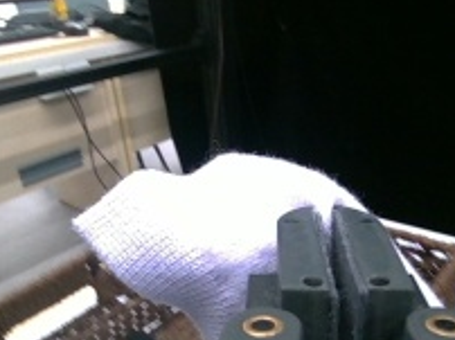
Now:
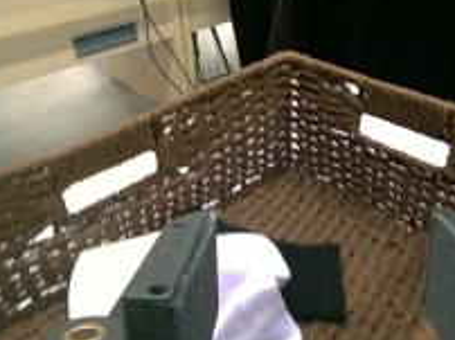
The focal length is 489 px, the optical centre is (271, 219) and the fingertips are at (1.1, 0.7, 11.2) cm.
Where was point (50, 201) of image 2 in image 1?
out of view
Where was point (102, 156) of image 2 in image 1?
[42, 297]
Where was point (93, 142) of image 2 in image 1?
[33, 286]
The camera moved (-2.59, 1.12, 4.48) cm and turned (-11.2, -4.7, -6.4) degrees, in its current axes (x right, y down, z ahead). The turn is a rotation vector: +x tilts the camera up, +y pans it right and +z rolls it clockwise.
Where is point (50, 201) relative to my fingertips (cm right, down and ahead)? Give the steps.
Same point in image 1: out of view, so can't triangulate
Depth by eye ≈ 32.8 cm
Right of the camera = (x - centre x) · depth / focal length = (50 - 271) · 32.8 / 489 = -14.8 cm
Down from the camera = (y - centre y) · depth / focal length = (201 - 219) · 32.8 / 489 = -1.2 cm
Offset = (right, down, depth) - fingertips = (-14.8, -1.2, 32.8) - (1.1, 0.7, 11.2) = (-15.9, -1.9, 21.6) cm
Would closing now pinch that exact spot? no
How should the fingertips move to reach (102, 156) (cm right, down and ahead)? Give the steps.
Same point in image 1: (42, 297)
Lens distortion: small
Without the rotation = (42, 297) rotated by (11.2, 4.7, 6.4) degrees = (89, 177)
Disparity in y = 177 - 156 = 21 px
Pixels from centre = 177 - 219 = -42 px
Depth = (focal length · move down - pixels from centre · move ahead) / disparity = (489 · 1.12 - (-42) · 4.48) / 21 = (547.68 - (-188.16)) / 21 = 735.84 / 21 = 35.0 cm
Right of the camera = (x - centre x) · depth / focal length = (102 - 271) · 35.0 / 489 = -12.1 cm
Down from the camera = (y - centre y) · depth / focal length = (156 - 219) · 35.0 / 489 = -4.5 cm
Offset = (right, down, depth) - fingertips = (-12.1, -4.5, 35.0) - (1.1, 0.7, 11.2) = (-13.2, -5.2, 23.8) cm
Would closing now pinch that exact spot? no
